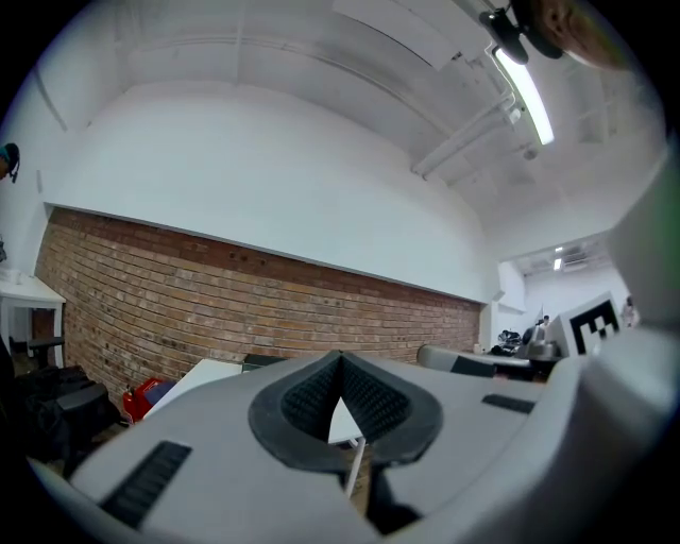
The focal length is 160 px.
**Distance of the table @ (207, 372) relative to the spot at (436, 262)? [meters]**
1.911 m

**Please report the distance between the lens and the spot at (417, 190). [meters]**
1.573 m

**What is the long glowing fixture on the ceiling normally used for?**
Lighting the room

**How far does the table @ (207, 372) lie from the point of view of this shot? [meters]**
0.572 m

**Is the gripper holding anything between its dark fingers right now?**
No, the gripper doesn't appear to be holding anything.

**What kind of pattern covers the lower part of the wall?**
Rows of bricks

